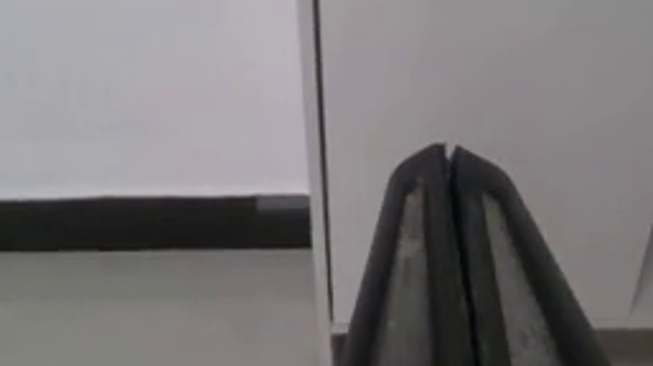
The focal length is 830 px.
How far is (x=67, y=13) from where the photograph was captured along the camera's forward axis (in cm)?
65.4

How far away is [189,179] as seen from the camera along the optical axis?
735 millimetres

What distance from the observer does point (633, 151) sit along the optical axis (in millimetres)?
468

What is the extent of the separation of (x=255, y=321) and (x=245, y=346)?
0.026 meters

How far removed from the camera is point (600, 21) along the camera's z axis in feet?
1.378

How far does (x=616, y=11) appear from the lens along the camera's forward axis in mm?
417

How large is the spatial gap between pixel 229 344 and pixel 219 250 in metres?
0.103

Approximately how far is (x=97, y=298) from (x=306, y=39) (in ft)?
1.299

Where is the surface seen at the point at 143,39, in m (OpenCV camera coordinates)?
(-0.143, -0.112, 0.663)

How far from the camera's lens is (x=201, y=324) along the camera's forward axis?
70.5 cm

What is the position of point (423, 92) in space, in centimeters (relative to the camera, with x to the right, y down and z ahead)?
(5.2, -4.9, 44.6)

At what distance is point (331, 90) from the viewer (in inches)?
17.42

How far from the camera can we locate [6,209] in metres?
0.744

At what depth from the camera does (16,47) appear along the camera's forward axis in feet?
2.196

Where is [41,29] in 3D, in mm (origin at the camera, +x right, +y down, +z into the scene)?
(-220, -119, 661)

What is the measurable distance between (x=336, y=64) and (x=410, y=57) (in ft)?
0.126

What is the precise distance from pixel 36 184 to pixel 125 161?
0.083m
